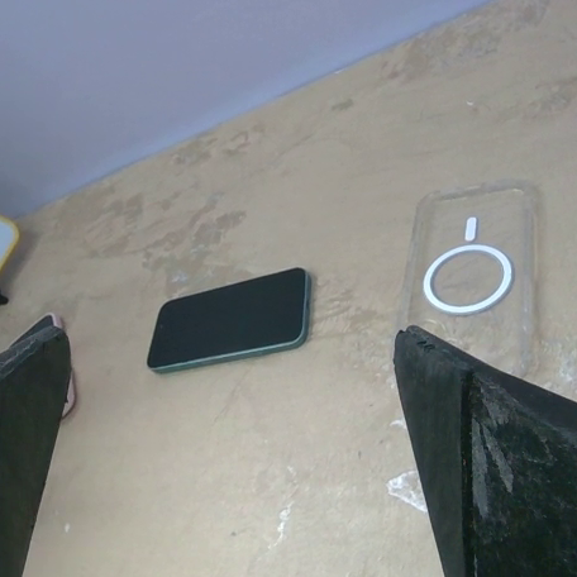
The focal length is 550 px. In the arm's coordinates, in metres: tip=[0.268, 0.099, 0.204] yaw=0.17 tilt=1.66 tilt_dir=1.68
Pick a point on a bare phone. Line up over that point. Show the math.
Bare phone: pixel (232, 320)
Going straight down, the gripper lands at: (449, 551)
Gap right in the picture: about -0.118 m
Gap up in the picture: about 0.194 m
Picture right, in the arm's axes = (cos(yaw), sin(yaw)) = (cos(0.17), sin(0.17)) = (0.986, 0.169)
Picture up, in the arm's axes = (-sin(yaw), cos(yaw)) = (-0.169, 0.986)
Move = gap right * picture right + gap up * picture up = -0.118 * (0.986, 0.169) + 0.194 * (-0.169, 0.986) = (-0.149, 0.171) m
Goal = tip + move = (0.268, 0.099) + (-0.149, 0.171) = (0.119, 0.270) m
Length of the move = sqrt((-0.149)^2 + 0.171^2) = 0.227 m
Lined up before moving (within 0.02 m)? 0.227 >= 0.02, so no
